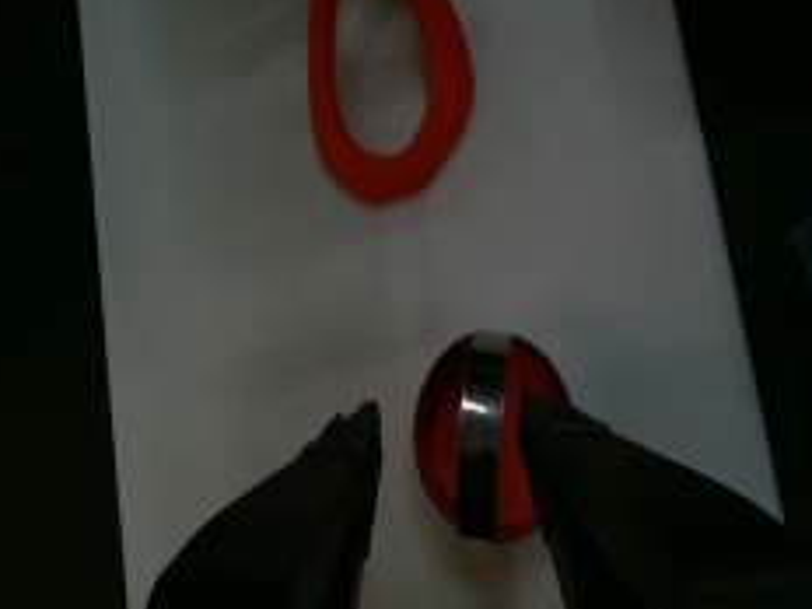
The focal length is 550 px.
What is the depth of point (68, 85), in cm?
28.8
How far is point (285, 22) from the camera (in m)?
0.26
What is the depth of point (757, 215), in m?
0.21
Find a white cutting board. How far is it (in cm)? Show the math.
Location: (253, 302)
Edges: (110, 340), (731, 289)
Size in pixels = √((731 − 110)² + (340 − 289)²) = 623 px
True size ≈ 27.7 cm
Distance from the camera = focal length × true size / size in pixels = 550 × 27.7 / 623 = 24.5 cm
